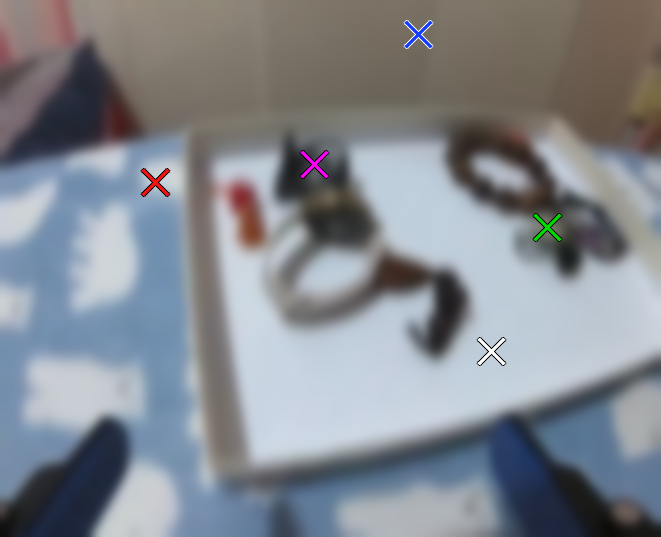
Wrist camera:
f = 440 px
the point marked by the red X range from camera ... 305 millimetres
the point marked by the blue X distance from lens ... 941 millimetres
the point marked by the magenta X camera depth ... 278 millimetres
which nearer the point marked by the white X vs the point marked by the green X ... the point marked by the white X
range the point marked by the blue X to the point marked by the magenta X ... 858 millimetres
